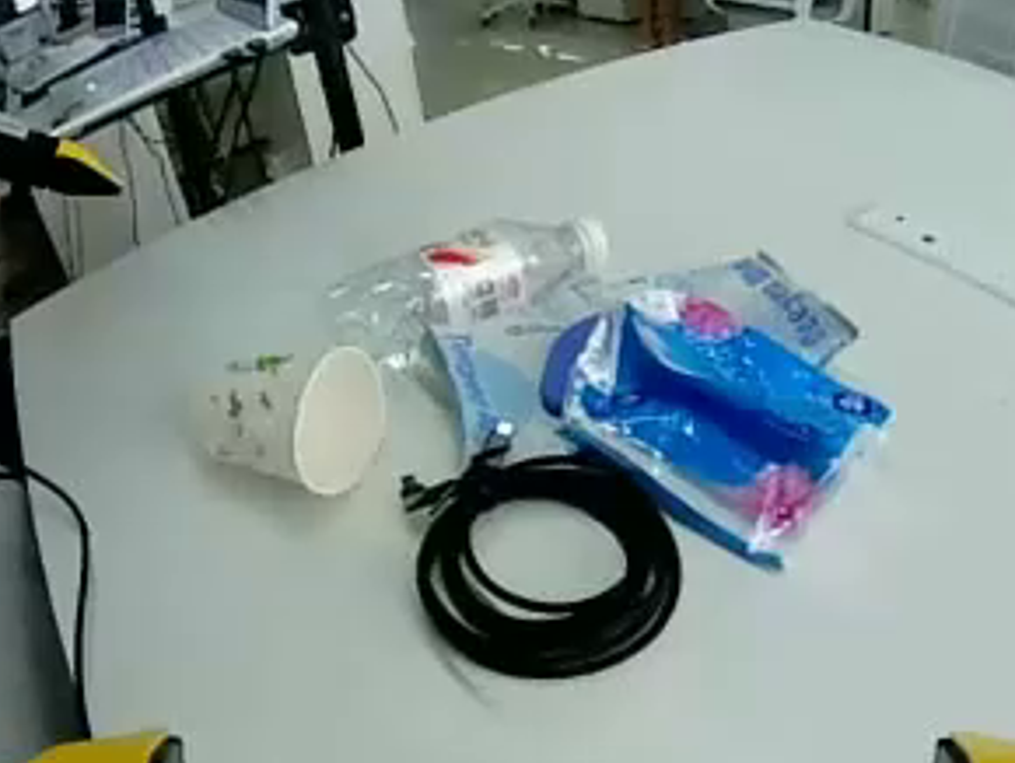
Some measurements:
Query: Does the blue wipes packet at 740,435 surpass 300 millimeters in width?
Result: No
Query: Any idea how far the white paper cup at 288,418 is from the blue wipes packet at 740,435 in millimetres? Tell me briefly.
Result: About 202 millimeters.
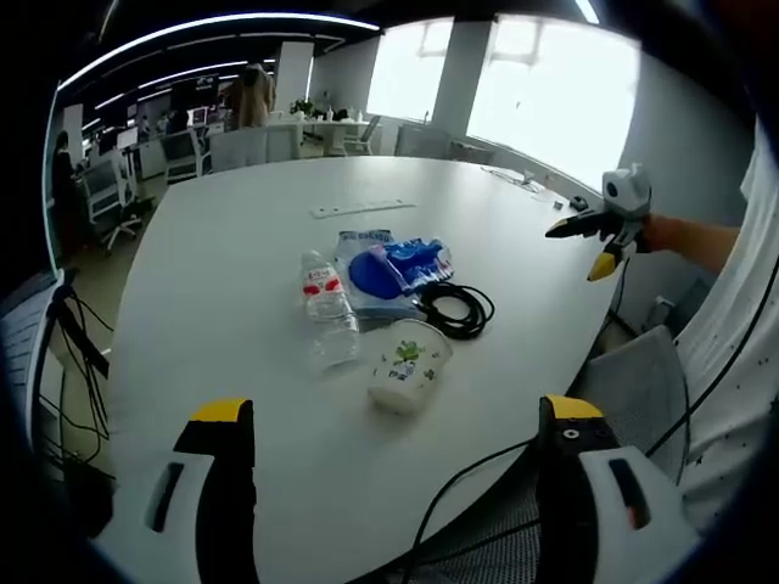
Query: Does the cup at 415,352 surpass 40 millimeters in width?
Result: Yes
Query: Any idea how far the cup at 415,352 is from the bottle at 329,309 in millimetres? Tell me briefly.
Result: About 107 millimeters.
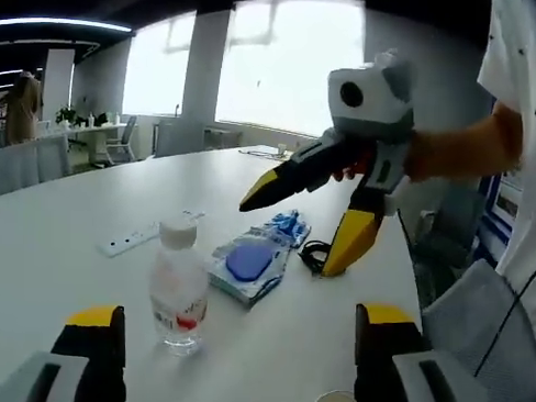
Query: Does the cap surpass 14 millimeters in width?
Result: Yes
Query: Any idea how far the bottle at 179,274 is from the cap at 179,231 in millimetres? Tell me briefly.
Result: About 40 millimeters.
